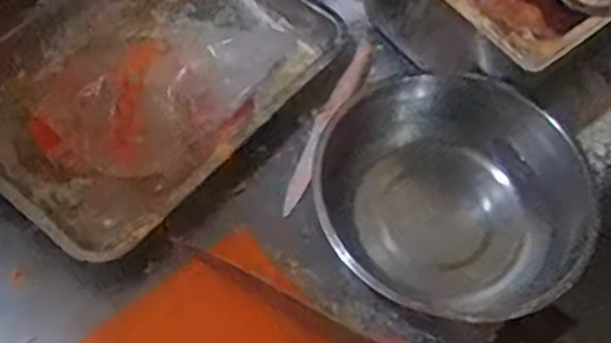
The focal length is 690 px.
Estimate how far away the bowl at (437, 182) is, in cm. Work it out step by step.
Endpoints: (313, 196), (598, 196)
Actual span ≈ 27.1 cm
Span in the image = 598 - 313 = 285 px
Depth = focal length · actual span / span in the image = 690 · 27.1 / 285 = 65.6 cm
